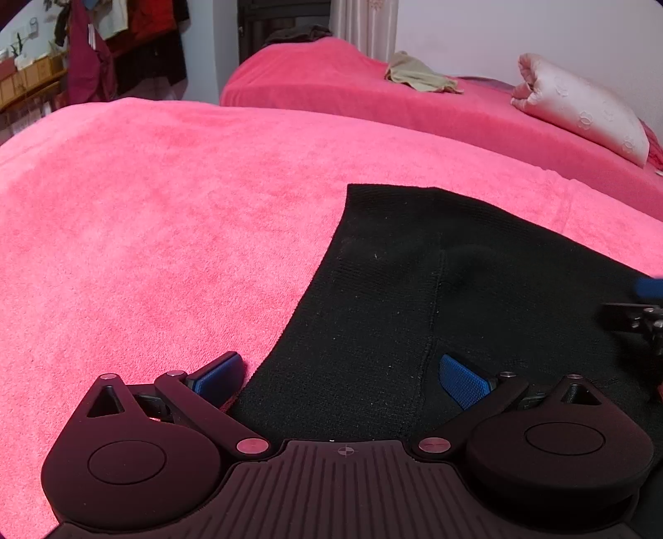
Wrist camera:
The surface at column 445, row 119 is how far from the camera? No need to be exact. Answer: 68 cm.
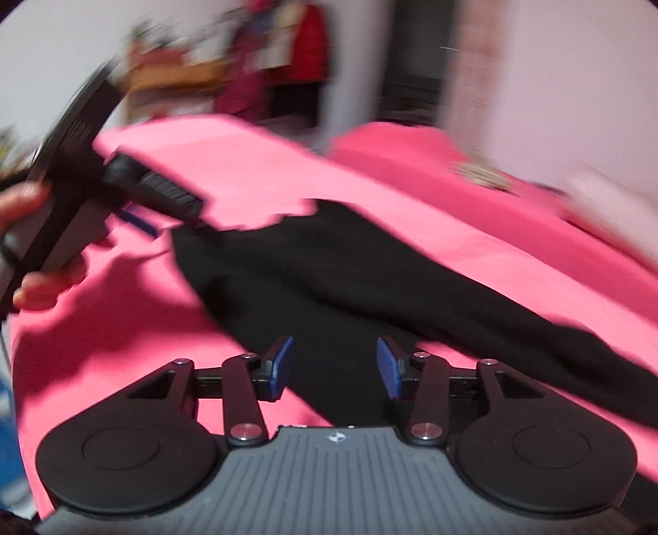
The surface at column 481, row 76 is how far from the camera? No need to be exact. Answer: 129 cm.
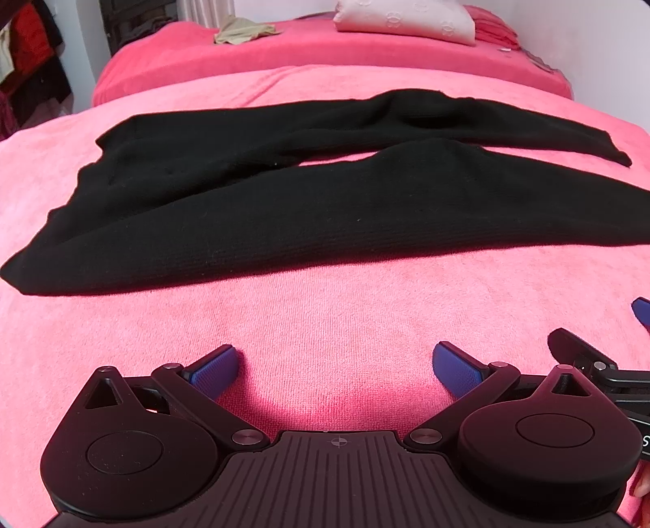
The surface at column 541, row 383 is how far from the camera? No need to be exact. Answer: 8 cm.
